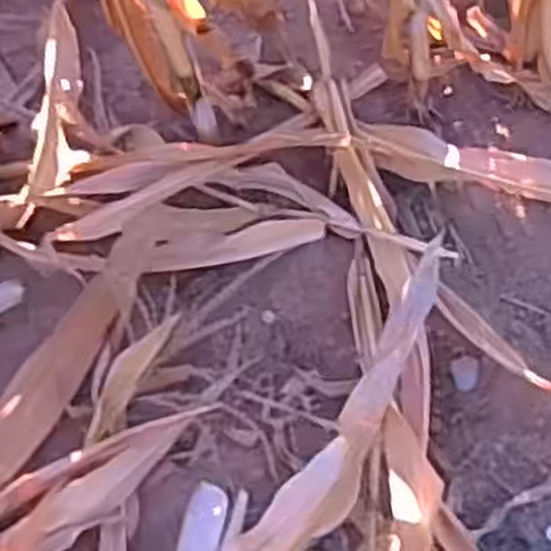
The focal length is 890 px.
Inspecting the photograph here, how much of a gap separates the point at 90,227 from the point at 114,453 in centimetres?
30.4

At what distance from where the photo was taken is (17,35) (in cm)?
163.4

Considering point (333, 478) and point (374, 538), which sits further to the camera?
point (374, 538)

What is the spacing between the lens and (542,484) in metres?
1.160

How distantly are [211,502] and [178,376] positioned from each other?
170 millimetres

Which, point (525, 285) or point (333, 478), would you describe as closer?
point (333, 478)

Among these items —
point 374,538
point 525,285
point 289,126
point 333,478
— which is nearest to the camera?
point 333,478

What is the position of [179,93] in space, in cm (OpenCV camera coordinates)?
(-14.0, -26.8, 131.5)

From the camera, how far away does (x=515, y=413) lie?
1191 millimetres

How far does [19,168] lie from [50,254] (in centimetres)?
21.4

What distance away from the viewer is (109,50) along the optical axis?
1493 mm

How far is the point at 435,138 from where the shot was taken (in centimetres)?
132.9

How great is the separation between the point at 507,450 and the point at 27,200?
73.5cm

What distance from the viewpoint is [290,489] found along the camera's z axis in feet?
2.788

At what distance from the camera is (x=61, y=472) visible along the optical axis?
125.3 cm

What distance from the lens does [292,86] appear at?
1486mm

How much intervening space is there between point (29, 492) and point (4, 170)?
19.35 inches

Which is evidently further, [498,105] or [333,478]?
[498,105]

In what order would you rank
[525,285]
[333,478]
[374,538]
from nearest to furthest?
[333,478], [374,538], [525,285]

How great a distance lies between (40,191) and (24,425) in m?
0.311

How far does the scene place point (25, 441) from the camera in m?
1.292

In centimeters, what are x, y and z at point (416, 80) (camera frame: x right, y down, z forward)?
(20.6, -28.6, 127.4)

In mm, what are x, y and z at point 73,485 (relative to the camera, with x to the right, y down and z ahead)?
(-248, 256, 1246)
